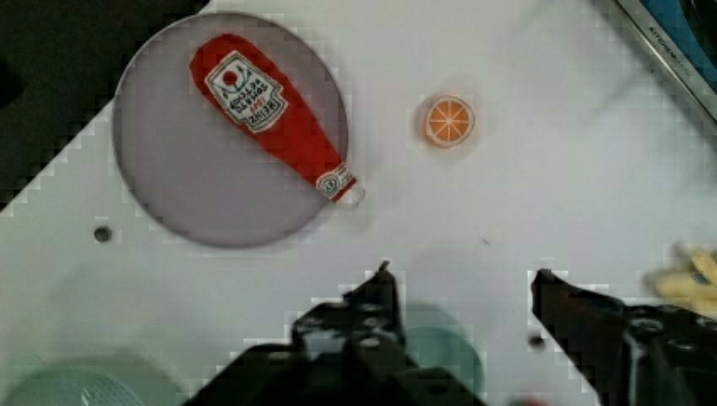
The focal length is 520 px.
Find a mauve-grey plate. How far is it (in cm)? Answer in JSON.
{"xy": [178, 195], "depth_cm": 54.6}
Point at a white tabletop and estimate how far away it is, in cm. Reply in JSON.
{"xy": [523, 195], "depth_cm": 57.5}
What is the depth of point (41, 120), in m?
1.128
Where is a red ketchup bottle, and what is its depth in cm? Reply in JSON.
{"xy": [269, 112], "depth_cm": 52.1}
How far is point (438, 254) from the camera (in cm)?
57.1
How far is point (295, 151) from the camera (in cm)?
52.5
